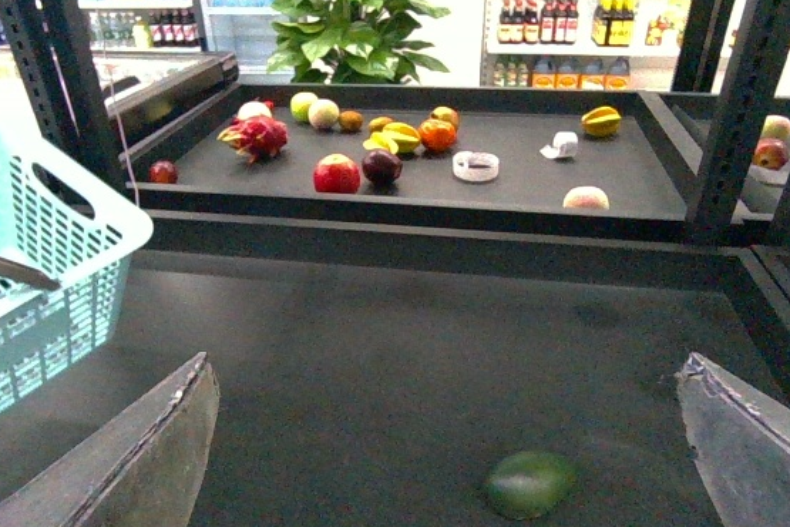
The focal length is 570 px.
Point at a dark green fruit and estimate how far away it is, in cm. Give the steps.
Position in the image: (531, 484)
Opposite edges: (484, 484), (574, 484)
Size in pixels = 574 − 484 = 90 px
Physical size ≈ 8.6 cm
Depth = focal length × physical size ÷ size in pixels = 570 × 8.6 ÷ 90 = 54.5 cm
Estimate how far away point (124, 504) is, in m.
0.07
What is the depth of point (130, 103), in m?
1.21
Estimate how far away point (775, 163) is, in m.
1.24
